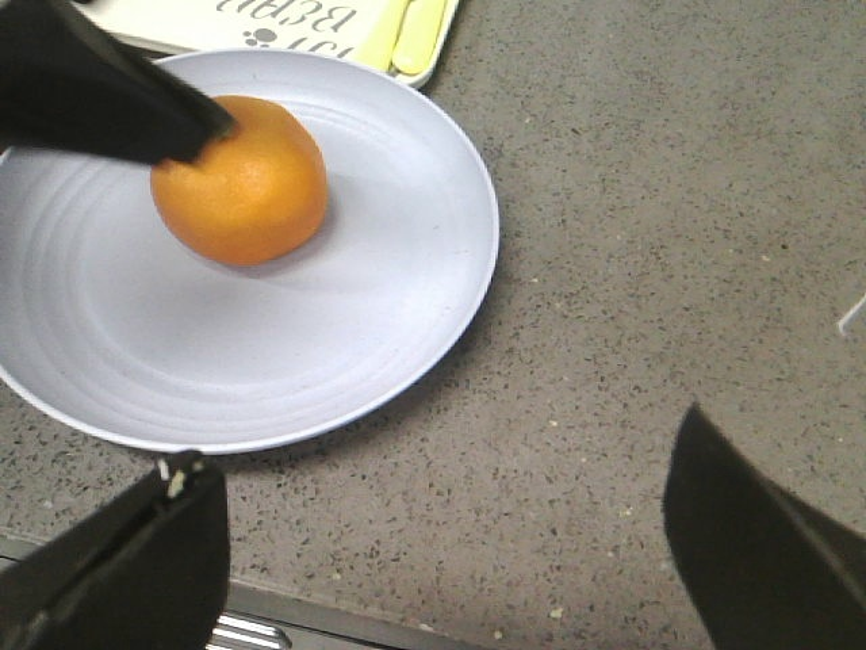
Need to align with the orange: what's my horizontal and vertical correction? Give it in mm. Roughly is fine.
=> 77 left; 22 up
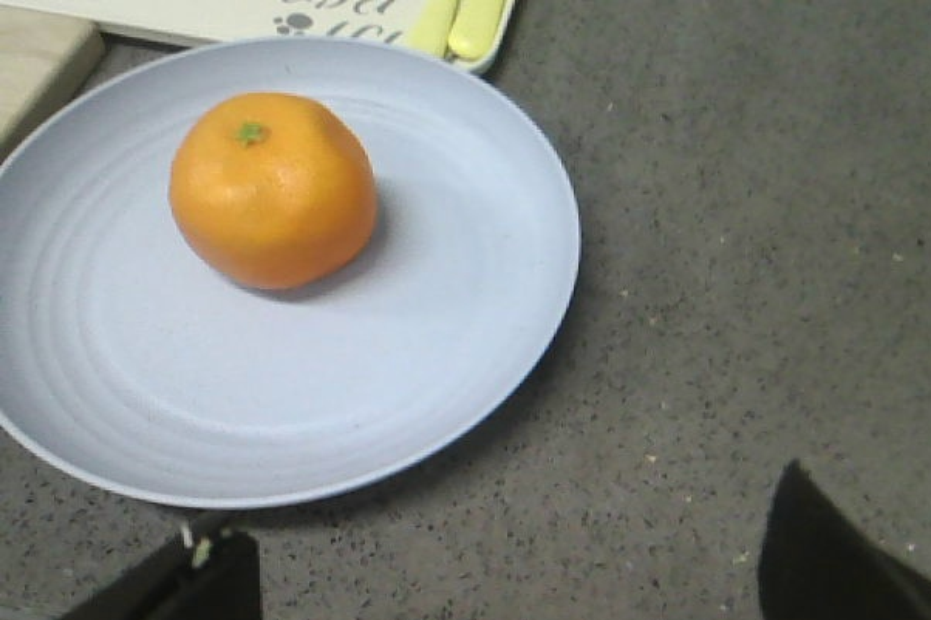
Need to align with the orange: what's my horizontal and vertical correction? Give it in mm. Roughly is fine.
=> 78 left; 32 up
